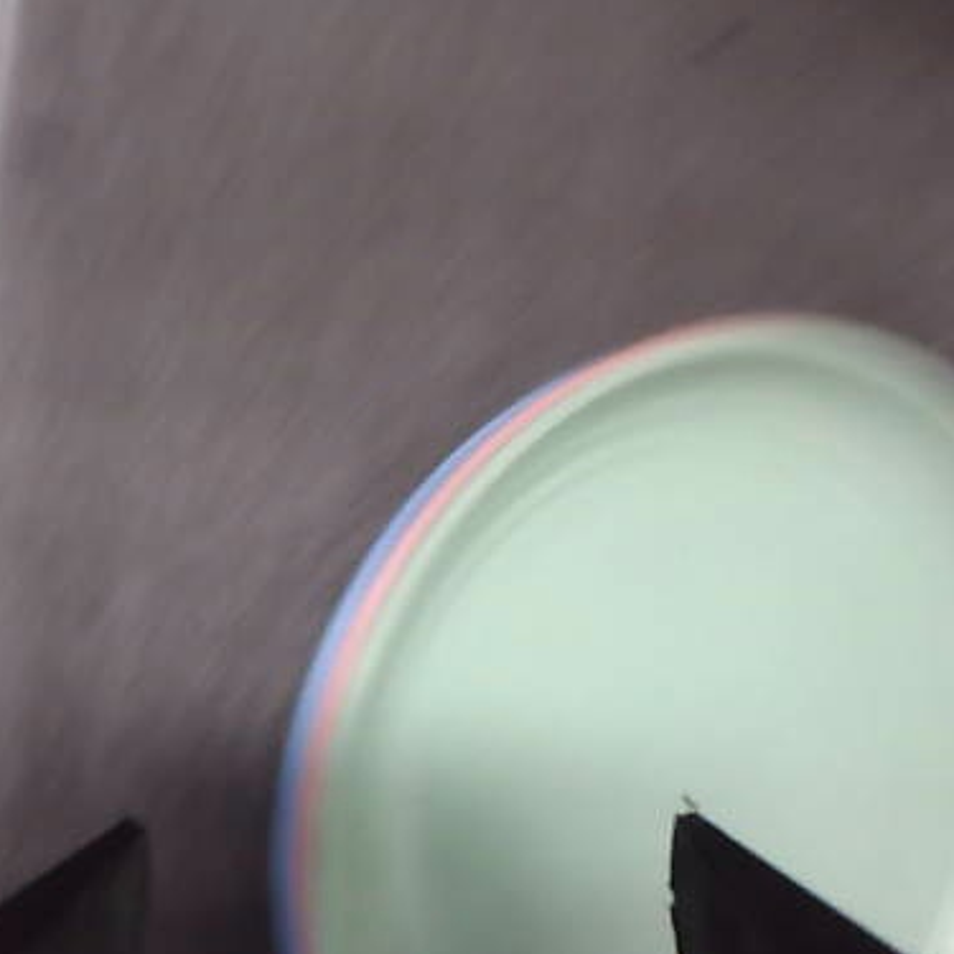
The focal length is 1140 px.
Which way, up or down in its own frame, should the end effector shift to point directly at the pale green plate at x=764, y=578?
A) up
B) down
B)
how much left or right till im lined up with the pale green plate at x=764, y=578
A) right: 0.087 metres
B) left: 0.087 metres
A)
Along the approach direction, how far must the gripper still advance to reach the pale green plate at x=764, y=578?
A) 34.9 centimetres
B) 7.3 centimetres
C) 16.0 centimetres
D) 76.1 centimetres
C)
